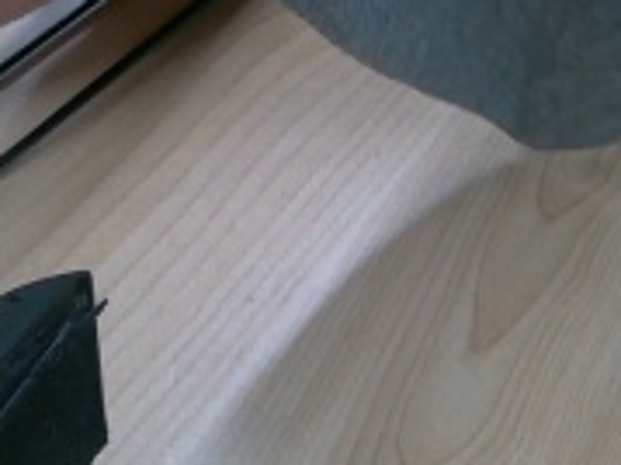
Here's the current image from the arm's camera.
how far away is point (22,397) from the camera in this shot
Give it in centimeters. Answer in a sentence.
The estimated depth of point (22,397) from the camera is 7.5cm.
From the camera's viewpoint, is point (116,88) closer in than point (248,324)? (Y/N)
N
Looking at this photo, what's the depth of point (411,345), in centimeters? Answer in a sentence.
As far as I can tell, point (411,345) is 22.3cm from the camera.
